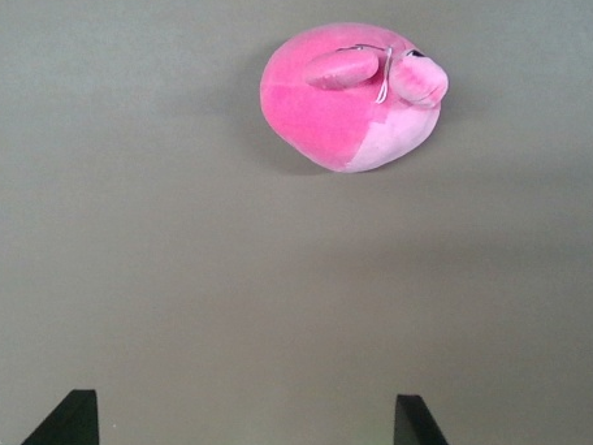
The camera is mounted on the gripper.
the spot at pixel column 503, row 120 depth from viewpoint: 23.9 inches
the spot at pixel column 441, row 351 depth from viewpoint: 26.3 inches
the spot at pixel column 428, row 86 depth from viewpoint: 20.6 inches
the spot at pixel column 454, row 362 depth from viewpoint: 26.5 inches
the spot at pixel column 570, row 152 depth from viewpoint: 24.2 inches
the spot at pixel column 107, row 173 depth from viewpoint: 24.3 inches
